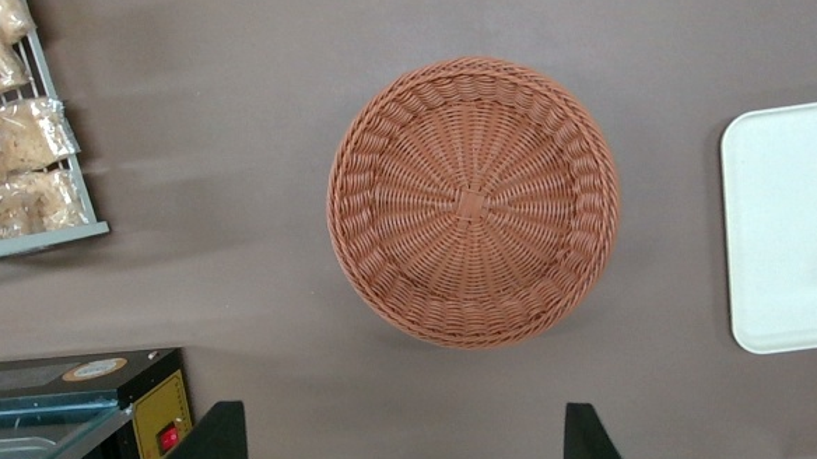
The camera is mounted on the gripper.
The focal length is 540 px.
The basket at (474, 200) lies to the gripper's right.
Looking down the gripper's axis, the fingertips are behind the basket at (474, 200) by 17.0 in.
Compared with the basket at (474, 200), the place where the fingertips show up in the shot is lower.
